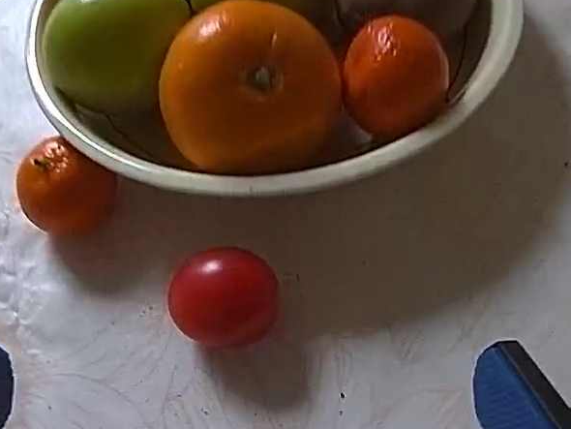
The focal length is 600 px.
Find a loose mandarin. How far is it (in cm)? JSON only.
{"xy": [67, 187], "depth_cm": 19.5}
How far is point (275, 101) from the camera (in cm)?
17.2
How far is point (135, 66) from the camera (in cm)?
19.8
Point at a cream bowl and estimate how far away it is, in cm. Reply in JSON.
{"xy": [475, 83], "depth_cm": 18.0}
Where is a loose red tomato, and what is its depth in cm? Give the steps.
Position in the image: (225, 296)
Opposite edges: (166, 298), (279, 298)
Span in pixels = 279 - 166 = 113 px
Actual span ≈ 3.4 cm
Depth = focal length · actual span / span in pixels = 600 · 3.4 / 113 = 18.1 cm
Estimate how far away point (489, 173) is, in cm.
20.1
